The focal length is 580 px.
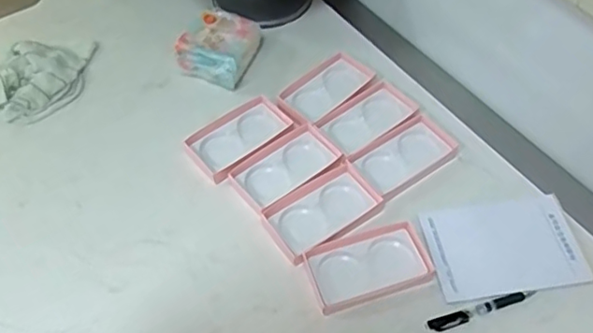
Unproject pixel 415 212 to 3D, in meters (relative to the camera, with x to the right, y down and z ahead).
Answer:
(0.159, 0.062, 0.774)

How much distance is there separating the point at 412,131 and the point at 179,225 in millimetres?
358

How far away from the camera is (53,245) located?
0.75 m

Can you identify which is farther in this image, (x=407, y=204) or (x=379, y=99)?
(x=379, y=99)

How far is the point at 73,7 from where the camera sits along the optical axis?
3.459ft

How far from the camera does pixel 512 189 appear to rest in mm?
806

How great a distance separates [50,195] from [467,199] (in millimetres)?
570

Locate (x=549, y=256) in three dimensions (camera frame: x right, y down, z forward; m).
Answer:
(0.321, 0.114, 0.737)

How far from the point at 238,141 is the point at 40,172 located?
28.6 centimetres

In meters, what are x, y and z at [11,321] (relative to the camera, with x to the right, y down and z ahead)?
(-0.336, 0.183, 0.687)

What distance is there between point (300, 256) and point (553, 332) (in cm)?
30.7

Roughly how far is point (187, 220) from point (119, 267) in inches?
4.00

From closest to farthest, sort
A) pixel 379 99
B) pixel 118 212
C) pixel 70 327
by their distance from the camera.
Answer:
pixel 70 327 < pixel 118 212 < pixel 379 99

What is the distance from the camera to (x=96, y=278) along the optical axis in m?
0.71

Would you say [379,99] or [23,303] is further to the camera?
[379,99]

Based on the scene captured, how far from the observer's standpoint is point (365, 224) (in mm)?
754

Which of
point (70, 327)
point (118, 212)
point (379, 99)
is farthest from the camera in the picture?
point (379, 99)

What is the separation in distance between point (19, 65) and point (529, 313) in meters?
0.81

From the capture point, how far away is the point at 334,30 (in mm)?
1034

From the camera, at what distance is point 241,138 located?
0.84m

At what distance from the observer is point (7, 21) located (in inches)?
40.15

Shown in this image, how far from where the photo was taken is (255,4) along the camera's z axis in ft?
3.31

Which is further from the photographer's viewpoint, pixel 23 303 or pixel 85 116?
pixel 85 116
